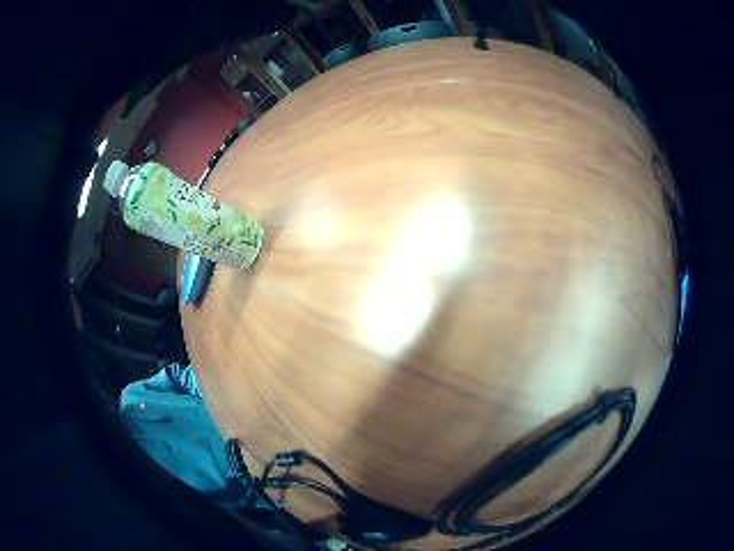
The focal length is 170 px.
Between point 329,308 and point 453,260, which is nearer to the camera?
point 453,260

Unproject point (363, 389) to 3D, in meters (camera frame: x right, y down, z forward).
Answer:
(-0.005, 0.066, 0.080)

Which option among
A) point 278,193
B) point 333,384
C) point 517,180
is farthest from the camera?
point 278,193

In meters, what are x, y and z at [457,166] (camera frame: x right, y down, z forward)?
(0.051, -0.060, 0.088)

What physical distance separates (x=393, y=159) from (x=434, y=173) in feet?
0.122

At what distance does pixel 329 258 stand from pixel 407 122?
0.437ft

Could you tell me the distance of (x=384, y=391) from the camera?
0.076 meters

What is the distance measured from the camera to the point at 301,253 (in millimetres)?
132

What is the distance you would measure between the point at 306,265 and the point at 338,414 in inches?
4.10

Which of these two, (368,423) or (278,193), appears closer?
(368,423)

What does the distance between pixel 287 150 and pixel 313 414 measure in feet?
1.062

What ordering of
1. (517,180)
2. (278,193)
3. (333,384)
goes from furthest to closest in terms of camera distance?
(278,193), (333,384), (517,180)

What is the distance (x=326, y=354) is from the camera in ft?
0.317

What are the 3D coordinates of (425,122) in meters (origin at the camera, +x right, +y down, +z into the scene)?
(0.043, -0.116, 0.111)

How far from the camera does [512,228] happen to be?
6.6cm

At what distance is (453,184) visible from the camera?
3.44 inches

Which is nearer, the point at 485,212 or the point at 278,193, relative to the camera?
the point at 485,212

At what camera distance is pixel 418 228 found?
0.300ft

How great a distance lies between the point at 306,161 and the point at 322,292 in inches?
6.38

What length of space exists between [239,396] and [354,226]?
0.724ft

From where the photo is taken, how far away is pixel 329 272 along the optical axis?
113 mm

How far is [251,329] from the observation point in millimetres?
142

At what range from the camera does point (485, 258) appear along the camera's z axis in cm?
7.0
